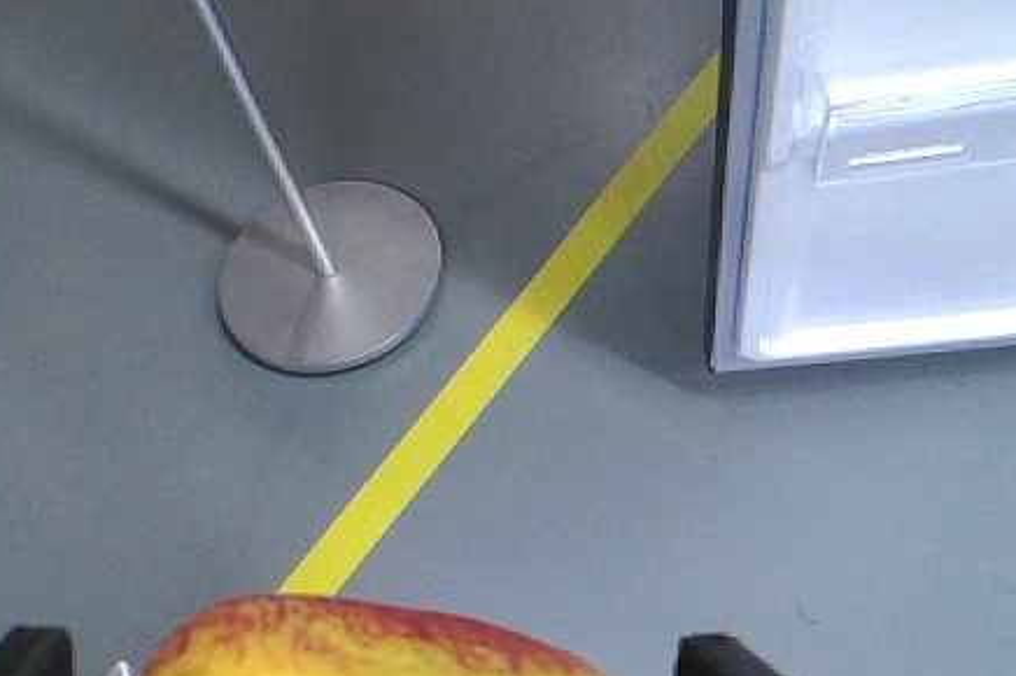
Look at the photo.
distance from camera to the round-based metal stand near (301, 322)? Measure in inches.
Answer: about 56.8in
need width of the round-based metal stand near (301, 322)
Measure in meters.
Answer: about 0.286m
